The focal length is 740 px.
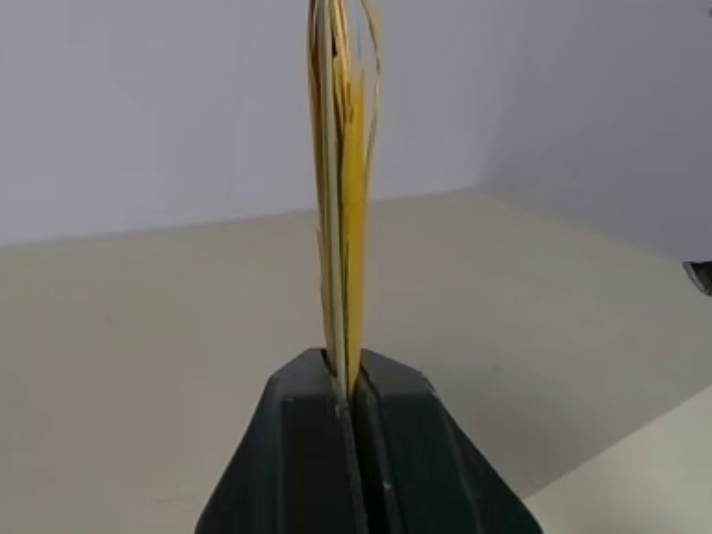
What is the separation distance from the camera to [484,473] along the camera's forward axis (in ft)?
0.23

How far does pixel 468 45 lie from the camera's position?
2.737ft

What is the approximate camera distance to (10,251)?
1.700 ft

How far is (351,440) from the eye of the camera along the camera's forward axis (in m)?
0.07

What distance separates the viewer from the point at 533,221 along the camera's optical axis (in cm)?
83.4

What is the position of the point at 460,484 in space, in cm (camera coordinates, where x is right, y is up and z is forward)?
(1.0, -2.0, 6.8)

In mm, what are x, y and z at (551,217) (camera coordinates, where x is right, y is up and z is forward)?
(217, 54, 864)

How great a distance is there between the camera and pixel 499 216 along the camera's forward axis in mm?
837

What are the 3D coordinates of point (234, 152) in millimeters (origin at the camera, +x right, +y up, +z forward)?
(-106, 99, 638)

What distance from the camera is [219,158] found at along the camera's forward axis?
2.062 feet

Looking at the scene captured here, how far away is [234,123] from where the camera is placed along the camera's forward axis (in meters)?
0.63

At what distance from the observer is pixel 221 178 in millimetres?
637
